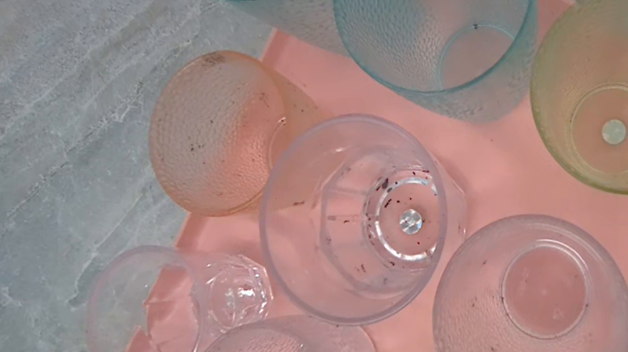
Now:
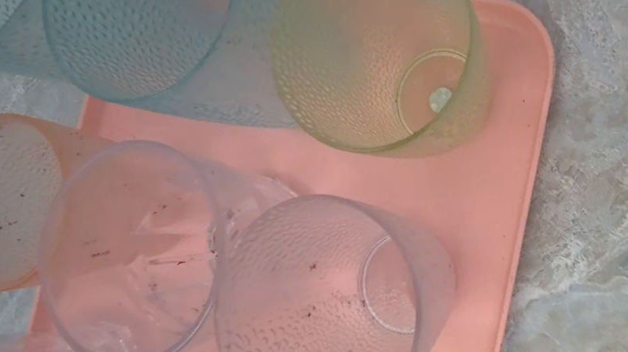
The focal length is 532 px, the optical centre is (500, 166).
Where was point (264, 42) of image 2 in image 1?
[528, 64]
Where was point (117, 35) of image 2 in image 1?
[405, 27]
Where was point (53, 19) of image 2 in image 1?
out of view
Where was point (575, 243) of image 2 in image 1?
out of view
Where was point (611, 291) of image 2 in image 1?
out of view
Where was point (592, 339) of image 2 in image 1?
out of view
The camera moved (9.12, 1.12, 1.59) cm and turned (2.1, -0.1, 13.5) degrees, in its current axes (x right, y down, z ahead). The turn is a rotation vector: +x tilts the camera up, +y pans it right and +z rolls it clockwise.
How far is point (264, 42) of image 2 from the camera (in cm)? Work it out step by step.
Same point in image 1: (528, 64)
Lens distortion: small, but non-square pixels can throw off triangulation
Estimated depth ≈ 19.8 cm
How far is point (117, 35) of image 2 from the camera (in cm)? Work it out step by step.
Same point in image 1: (405, 27)
Lens distortion: small, but non-square pixels can throw off triangulation
Estimated depth ≈ 19.1 cm
